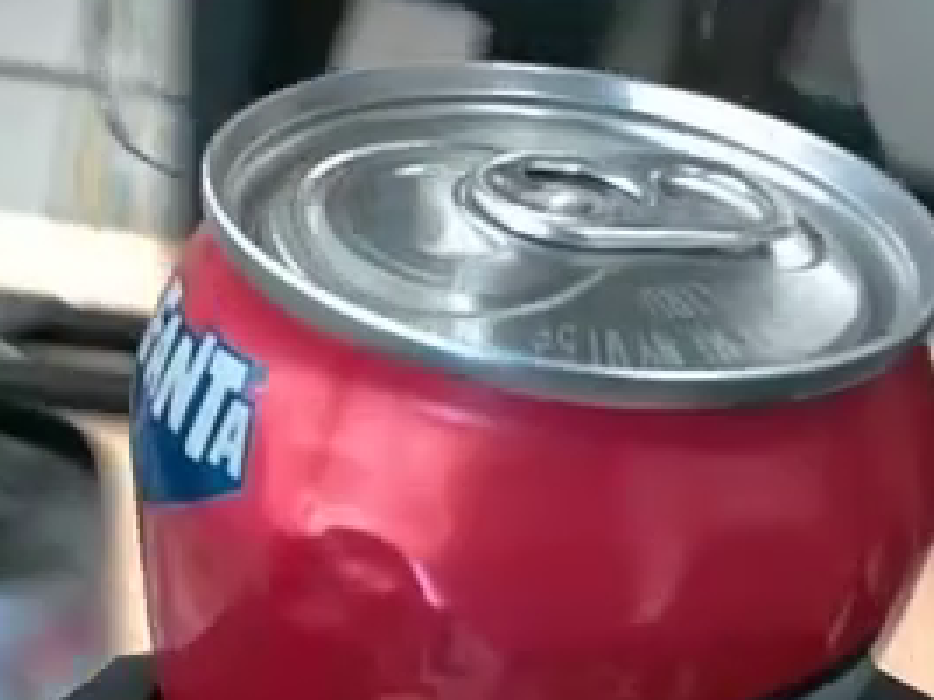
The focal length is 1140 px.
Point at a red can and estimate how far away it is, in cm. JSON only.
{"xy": [505, 610], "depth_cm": 7.0}
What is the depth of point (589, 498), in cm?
6.9
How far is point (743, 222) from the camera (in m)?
0.086
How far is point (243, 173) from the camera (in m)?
0.083
